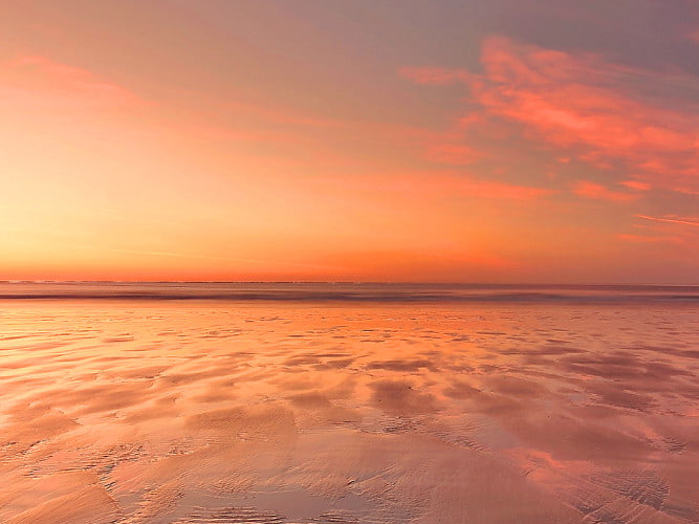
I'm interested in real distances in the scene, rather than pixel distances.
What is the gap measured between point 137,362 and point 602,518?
11.4m

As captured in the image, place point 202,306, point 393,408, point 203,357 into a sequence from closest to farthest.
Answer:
point 393,408 → point 203,357 → point 202,306

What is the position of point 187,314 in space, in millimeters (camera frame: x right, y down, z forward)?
(-7956, 3004, 27873)

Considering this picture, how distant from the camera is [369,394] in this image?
28.9 ft

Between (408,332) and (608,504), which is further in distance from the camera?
(408,332)

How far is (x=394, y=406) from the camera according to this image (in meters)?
7.97

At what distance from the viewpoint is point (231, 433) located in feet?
22.6

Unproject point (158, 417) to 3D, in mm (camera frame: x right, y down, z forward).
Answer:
(-2665, 2328, 7768)

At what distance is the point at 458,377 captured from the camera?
10.1 m

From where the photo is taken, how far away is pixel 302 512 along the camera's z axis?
172 inches

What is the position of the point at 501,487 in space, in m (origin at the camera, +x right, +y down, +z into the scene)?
(1.52, 2.27, 4.68)

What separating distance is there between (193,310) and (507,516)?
2879 cm

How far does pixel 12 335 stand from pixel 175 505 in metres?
17.6

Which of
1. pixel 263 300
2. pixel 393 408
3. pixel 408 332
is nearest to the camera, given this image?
pixel 393 408

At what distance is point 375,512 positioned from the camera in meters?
4.30

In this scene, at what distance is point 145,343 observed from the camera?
16.6m

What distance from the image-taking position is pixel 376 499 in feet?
15.1

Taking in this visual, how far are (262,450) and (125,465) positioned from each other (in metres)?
1.42

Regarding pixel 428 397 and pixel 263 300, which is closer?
pixel 428 397

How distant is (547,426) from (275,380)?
5.47 m

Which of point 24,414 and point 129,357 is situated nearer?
point 24,414

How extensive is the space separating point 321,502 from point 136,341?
1401 cm

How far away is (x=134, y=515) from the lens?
181 inches
